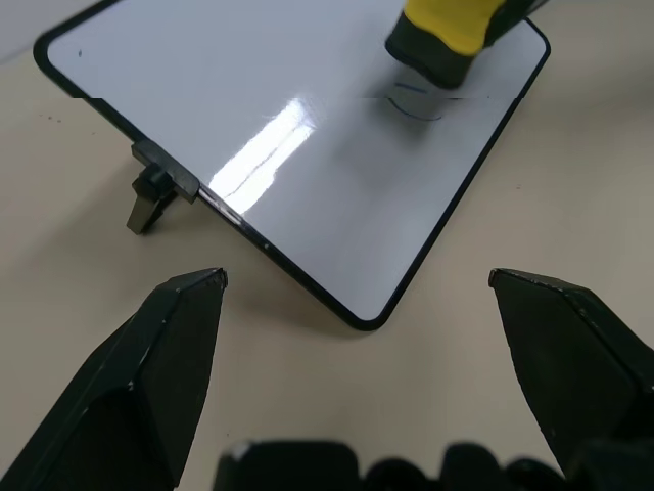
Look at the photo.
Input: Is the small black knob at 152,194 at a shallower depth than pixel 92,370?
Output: nope
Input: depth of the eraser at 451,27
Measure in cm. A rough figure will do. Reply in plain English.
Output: From the viewpoint of this photo, the eraser at 451,27 is 15 cm away.
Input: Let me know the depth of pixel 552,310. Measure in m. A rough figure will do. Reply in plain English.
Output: Measured from the camera, pixel 552,310 is 0.08 m away.
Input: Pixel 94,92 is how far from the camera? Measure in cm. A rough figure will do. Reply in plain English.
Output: Along the camera's viewing axis, pixel 94,92 is 15 cm out.
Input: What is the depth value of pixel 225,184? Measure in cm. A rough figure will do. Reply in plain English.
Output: Pixel 225,184 lies at roughly 17 cm from the camera.
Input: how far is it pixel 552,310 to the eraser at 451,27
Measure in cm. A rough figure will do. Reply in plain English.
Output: Measured in 3D, the distance from pixel 552,310 to the eraser at 451,27 is 12 cm.
